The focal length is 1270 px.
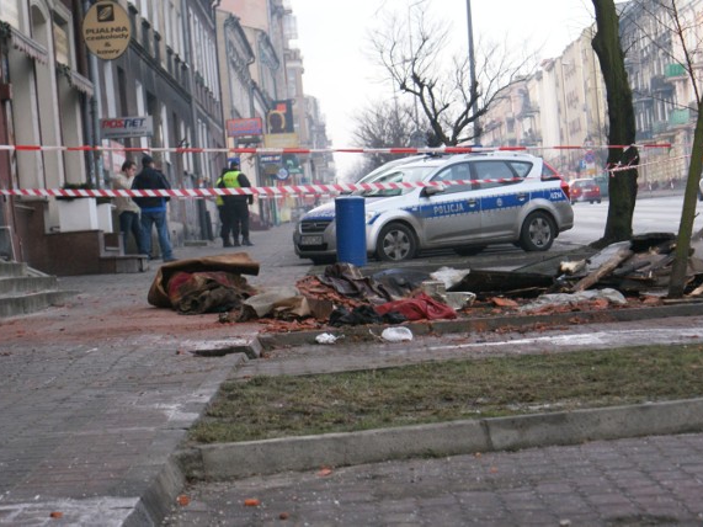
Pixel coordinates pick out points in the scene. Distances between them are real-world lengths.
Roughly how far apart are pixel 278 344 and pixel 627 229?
36.0 ft

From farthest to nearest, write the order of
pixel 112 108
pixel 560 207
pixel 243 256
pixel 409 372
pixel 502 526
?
pixel 112 108, pixel 560 207, pixel 243 256, pixel 409 372, pixel 502 526

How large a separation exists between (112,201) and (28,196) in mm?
5244

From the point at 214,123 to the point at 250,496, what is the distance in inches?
2052

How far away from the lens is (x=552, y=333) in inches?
416

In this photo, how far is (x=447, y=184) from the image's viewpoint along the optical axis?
21642 mm

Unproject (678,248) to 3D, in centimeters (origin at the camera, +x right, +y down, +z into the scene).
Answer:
(308, -14, 1196)

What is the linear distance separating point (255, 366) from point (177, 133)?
32.7m

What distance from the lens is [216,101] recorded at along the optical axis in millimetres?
58810

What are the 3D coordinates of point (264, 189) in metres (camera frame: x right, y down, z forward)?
(-1.34, -1.14, 19.53)

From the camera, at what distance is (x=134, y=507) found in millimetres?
4664

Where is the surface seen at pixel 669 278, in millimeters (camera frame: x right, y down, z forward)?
(3298, 160, 13189)

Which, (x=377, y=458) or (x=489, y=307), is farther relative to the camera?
(x=489, y=307)

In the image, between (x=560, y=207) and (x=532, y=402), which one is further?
(x=560, y=207)

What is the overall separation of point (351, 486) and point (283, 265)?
16951 millimetres

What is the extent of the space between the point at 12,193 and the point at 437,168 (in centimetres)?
756

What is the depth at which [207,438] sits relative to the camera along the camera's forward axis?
6010mm

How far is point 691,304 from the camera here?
37.6 ft

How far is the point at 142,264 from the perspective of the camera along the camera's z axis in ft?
72.3

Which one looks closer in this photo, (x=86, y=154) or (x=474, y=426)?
(x=474, y=426)

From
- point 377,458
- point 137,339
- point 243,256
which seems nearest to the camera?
point 377,458

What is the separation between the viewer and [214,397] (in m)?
7.27

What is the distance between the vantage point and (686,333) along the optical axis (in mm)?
9898
